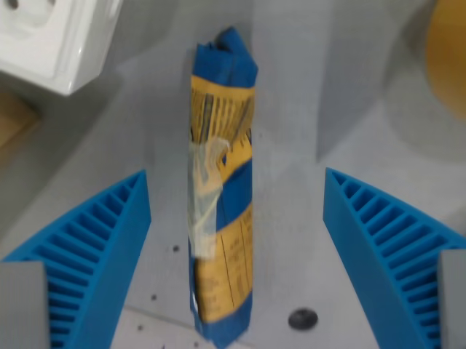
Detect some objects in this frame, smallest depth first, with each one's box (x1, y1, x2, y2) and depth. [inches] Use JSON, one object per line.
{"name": "white plastic power socket", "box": [0, 0, 122, 95], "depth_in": 5.9}
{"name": "blue and yellow wrapper", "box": [188, 28, 258, 349], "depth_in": 6.6}
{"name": "yellow round object", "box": [427, 0, 466, 119], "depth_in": 7.2}
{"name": "brown cardboard box", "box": [0, 92, 39, 164], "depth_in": 7.5}

